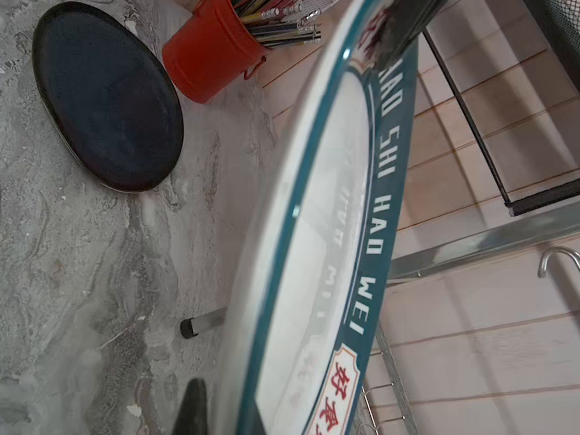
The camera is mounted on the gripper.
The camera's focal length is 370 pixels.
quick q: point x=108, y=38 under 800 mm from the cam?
yes

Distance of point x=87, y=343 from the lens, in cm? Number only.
25

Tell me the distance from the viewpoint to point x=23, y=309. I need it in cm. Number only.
21

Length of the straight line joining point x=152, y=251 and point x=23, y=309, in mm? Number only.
122

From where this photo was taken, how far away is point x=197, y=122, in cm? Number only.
46

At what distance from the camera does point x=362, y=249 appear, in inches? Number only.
8

